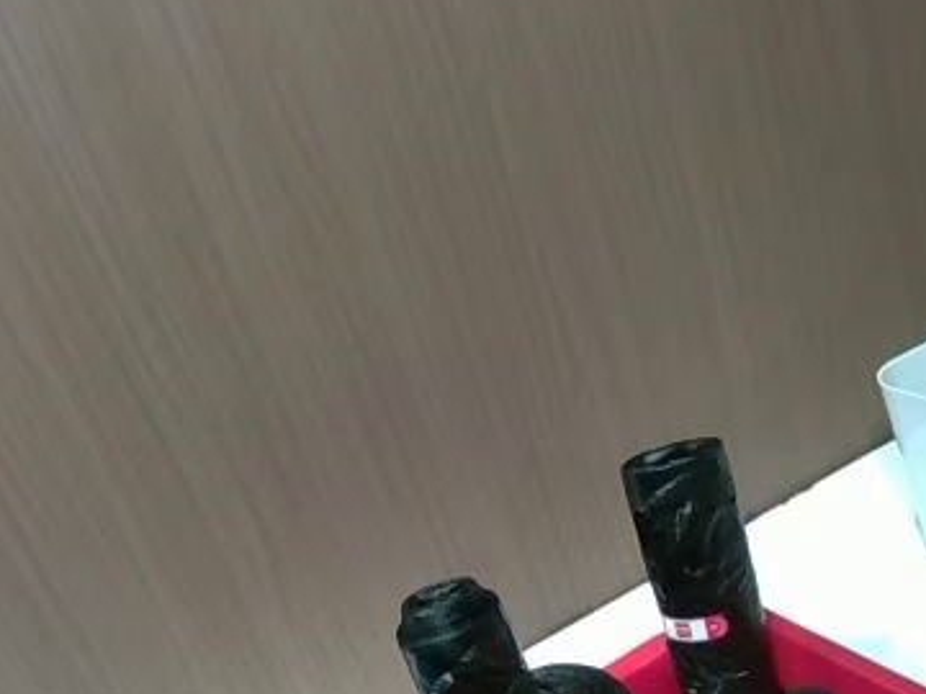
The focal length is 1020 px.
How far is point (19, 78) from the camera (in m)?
0.46
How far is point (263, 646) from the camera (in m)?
0.56
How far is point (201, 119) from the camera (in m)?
0.50
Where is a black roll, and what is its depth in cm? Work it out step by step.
Position in the image: (677, 484)
Edge pixels: (666, 635), (761, 612)
Size in the image = √((761 - 666)² + (635 - 612)²) = 98 px
Physical size ≈ 4.3 cm
Depth = focal length × physical size / size in the image = 1020 × 4.3 / 98 = 44.8 cm
